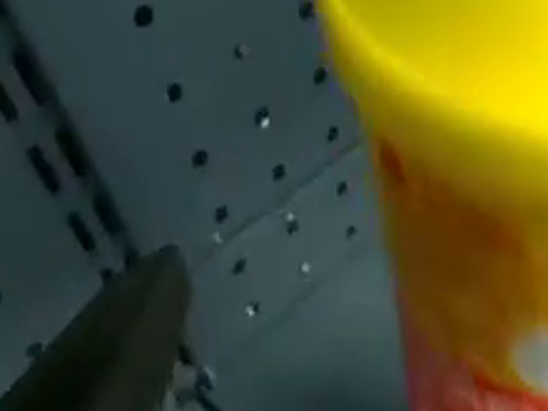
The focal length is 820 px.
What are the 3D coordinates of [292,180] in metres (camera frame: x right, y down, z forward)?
(0.008, -0.008, 0.317)

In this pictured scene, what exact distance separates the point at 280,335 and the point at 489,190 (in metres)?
0.24

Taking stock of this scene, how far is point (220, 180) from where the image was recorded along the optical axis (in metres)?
0.29

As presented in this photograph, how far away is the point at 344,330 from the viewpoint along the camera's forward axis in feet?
1.05

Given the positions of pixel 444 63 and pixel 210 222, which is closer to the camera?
pixel 444 63

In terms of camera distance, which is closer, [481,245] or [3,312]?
[481,245]

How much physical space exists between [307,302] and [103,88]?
121mm

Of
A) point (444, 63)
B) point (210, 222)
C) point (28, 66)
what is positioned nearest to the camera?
point (444, 63)

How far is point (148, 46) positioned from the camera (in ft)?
0.85

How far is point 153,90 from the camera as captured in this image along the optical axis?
268mm

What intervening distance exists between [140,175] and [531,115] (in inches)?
8.12

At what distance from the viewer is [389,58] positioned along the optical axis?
0.09m

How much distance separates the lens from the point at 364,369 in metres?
0.30

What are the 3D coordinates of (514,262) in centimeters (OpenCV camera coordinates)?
(2.8, 0.7, 9.4)

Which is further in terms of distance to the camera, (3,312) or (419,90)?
(3,312)

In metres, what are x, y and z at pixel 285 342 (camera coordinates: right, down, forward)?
(0.005, 0.054, 0.322)

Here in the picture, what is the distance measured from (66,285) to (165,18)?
89 mm

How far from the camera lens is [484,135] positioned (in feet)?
0.27

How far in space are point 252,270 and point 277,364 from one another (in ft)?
0.12

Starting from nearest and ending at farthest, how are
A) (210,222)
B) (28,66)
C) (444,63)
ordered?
(444,63), (28,66), (210,222)

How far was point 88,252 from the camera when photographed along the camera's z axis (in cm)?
28.0

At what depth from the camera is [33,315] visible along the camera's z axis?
0.28m
